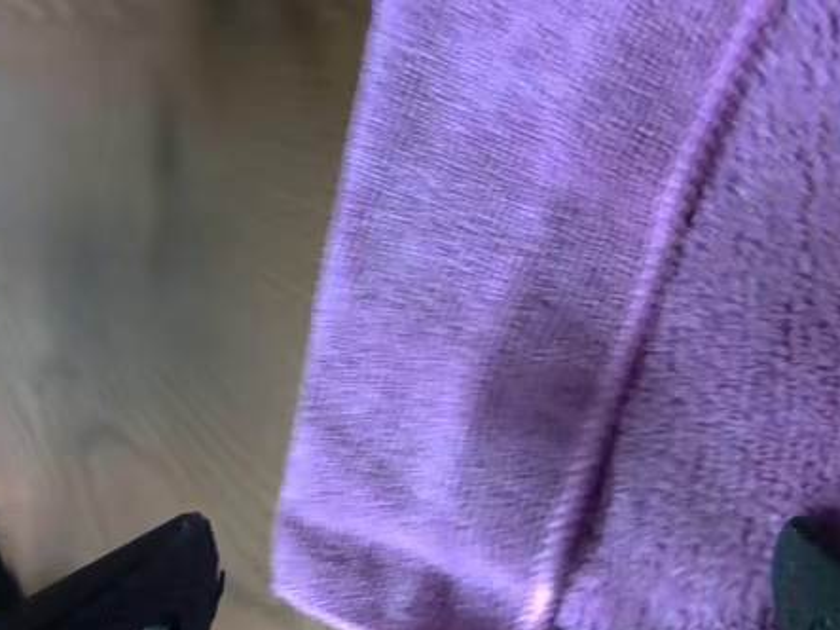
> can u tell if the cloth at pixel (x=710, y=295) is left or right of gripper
Right.
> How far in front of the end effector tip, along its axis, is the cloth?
2.6cm.
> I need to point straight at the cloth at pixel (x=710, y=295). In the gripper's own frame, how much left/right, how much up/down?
3.8cm to the right; 3.5cm up.
